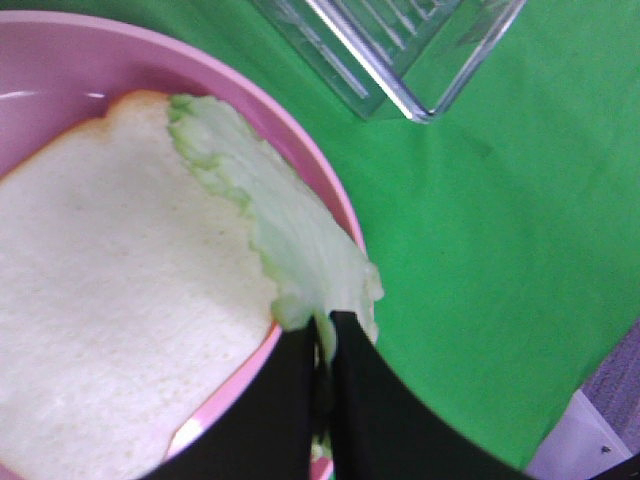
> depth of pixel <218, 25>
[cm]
20.2 centimeters
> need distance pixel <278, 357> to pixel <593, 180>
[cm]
28.2 centimeters
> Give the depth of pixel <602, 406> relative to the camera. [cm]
145.2 centimeters
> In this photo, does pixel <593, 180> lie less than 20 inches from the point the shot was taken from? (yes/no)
yes
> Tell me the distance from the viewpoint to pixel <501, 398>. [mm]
277 millimeters
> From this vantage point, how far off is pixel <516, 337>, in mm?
281 millimeters
